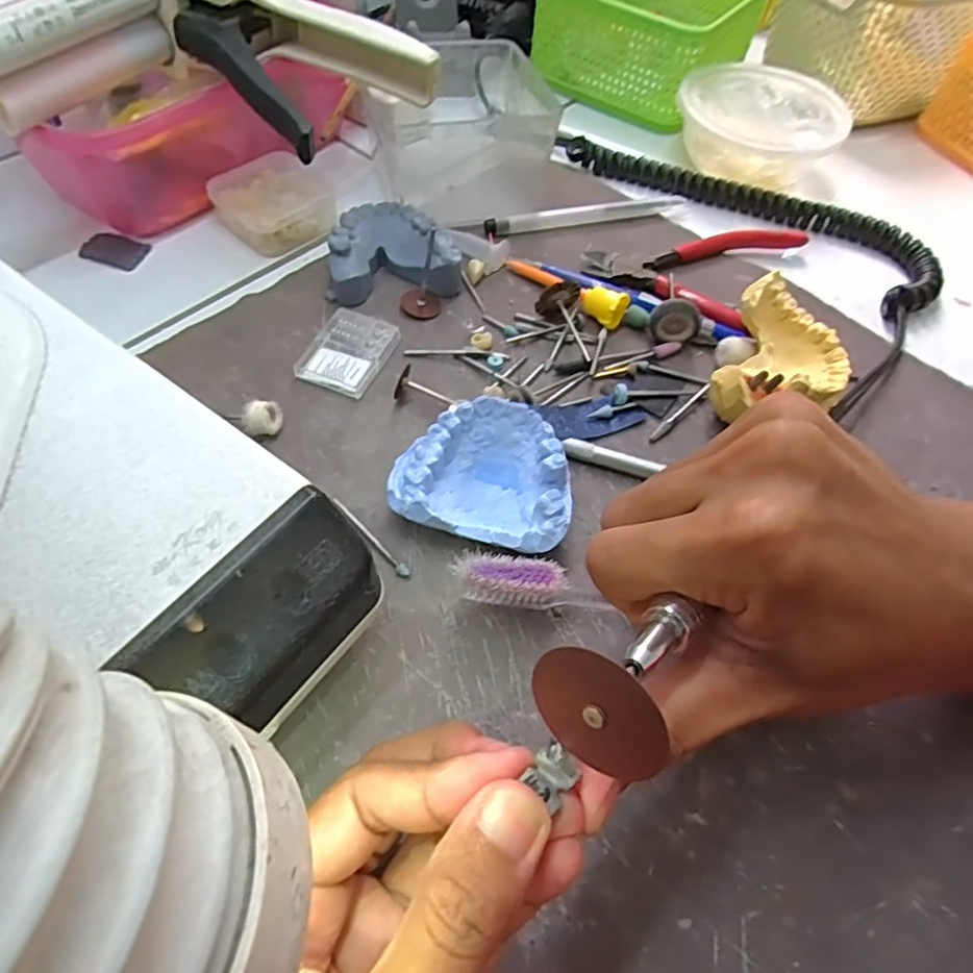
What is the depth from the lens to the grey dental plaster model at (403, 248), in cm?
32.7
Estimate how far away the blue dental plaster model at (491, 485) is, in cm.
24.9
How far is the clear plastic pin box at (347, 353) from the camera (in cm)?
29.9
